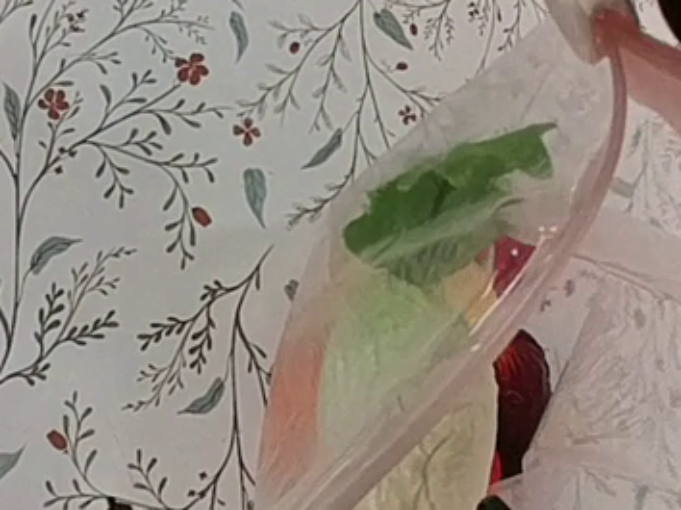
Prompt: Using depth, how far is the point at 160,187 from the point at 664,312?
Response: Around 14.8 inches

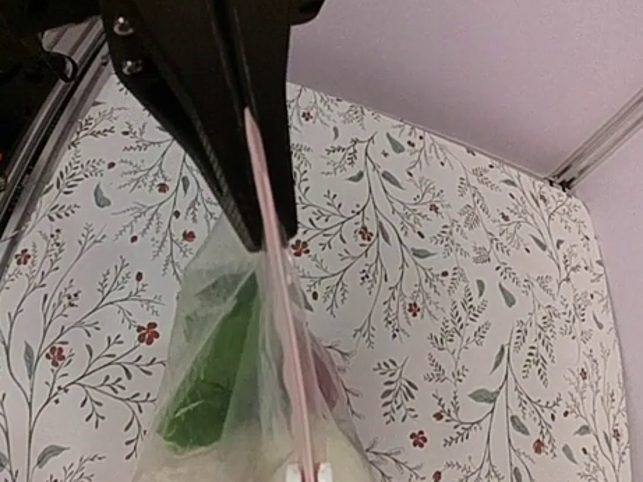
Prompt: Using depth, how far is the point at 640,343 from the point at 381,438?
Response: Around 15.7 inches

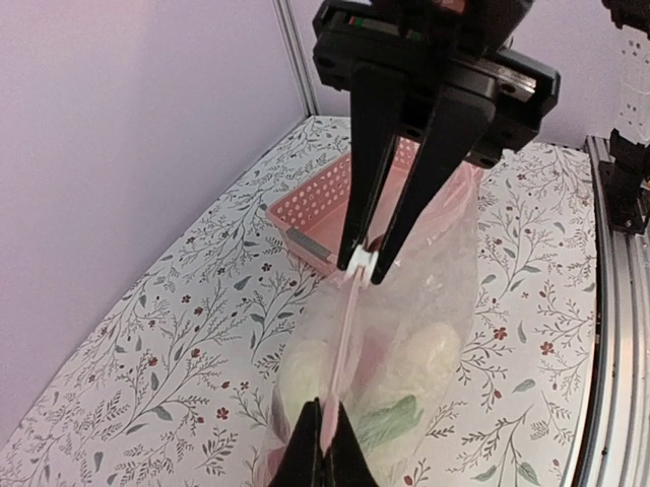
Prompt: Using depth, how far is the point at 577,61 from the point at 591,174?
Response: Around 9.5 inches

